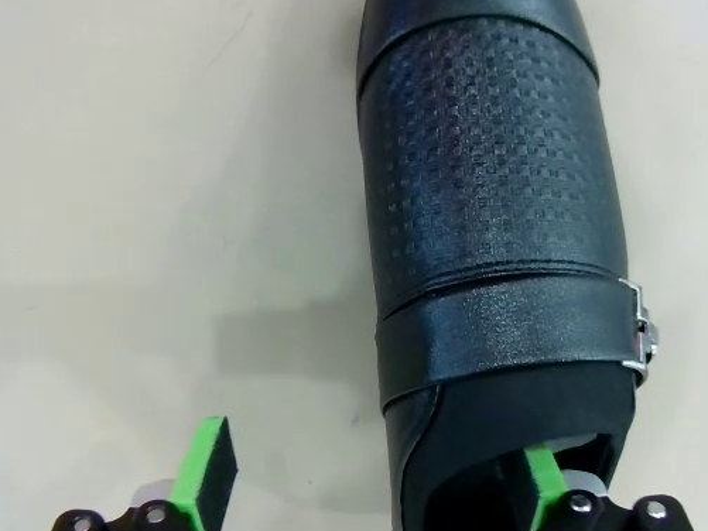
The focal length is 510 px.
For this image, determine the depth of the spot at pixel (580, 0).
Looking through the camera, the spot at pixel (580, 0) is about 169 millimetres away.

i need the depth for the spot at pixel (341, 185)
Along the camera's viewing axis, the spot at pixel (341, 185) is 188 millimetres out.

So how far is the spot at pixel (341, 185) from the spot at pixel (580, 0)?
The Euclidean distance from the spot at pixel (341, 185) to the spot at pixel (580, 0) measures 121 millimetres.

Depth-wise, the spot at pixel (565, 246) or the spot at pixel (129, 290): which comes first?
Depth-wise, of the spot at pixel (565, 246) and the spot at pixel (129, 290), the nearer is the spot at pixel (565, 246).

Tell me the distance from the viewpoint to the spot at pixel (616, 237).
The distance between the lens and the spot at pixel (616, 237) is 129 millimetres.

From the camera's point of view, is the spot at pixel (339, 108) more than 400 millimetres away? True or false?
False.

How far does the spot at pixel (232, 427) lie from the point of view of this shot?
The image puts the spot at pixel (232, 427) at a depth of 214 millimetres.

